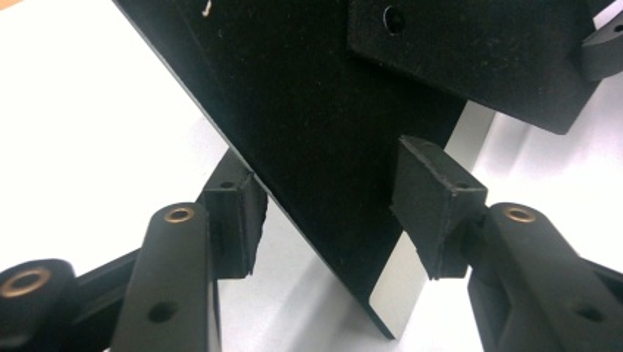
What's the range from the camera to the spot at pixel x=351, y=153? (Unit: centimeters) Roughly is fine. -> 9 centimeters.
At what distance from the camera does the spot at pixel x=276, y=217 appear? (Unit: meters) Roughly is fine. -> 0.15 meters.
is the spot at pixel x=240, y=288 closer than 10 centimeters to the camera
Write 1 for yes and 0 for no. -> 0
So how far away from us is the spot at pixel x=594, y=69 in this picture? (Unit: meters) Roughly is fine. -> 0.13 meters.
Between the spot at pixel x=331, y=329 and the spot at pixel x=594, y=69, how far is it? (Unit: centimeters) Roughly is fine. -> 15 centimeters.
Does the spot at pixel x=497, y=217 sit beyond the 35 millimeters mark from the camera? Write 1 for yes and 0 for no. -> 1
